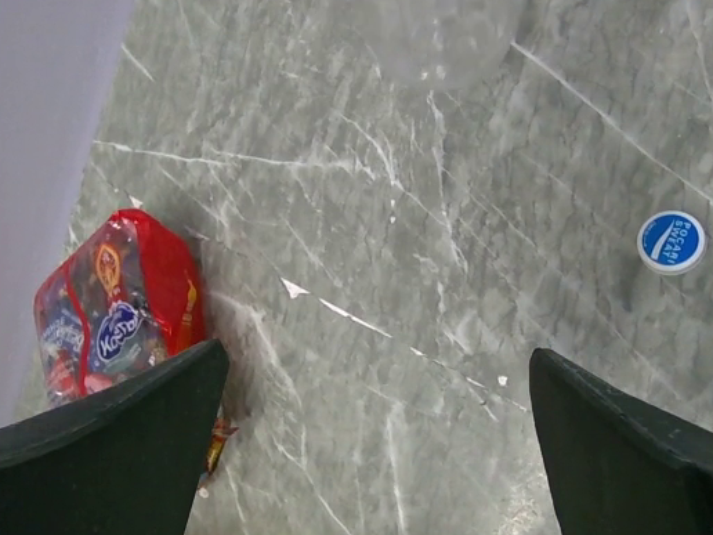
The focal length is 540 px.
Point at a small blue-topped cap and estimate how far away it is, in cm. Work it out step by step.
Position in the image: (670, 241)
Endpoints: (671, 212), (671, 274)
Size in pixels = 274 - 212 = 62 px
True size ≈ 2.9 cm
Distance = focal length · true size / size in pixels = 540 · 2.9 / 62 = 25.3 cm
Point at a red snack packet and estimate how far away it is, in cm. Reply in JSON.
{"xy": [118, 308], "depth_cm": 37.3}
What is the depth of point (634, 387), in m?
0.272
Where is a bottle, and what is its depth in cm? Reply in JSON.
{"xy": [437, 15], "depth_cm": 33.8}
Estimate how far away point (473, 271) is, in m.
0.317
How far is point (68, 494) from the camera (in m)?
0.080
